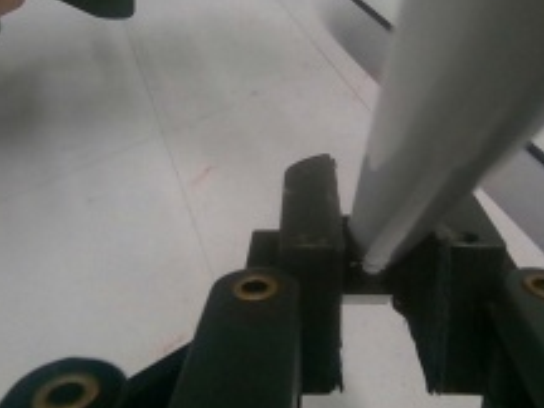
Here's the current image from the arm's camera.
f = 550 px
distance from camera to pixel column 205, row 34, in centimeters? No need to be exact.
33 cm.

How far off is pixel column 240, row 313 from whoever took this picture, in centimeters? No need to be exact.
The camera is 7 cm from pixel column 240, row 313.

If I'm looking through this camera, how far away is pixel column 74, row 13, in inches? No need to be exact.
About 15 in.

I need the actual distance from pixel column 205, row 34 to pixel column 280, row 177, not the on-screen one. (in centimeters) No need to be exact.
Just about 14 cm.

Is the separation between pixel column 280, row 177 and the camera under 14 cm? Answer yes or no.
no

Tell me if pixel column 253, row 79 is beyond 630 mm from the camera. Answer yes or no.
no

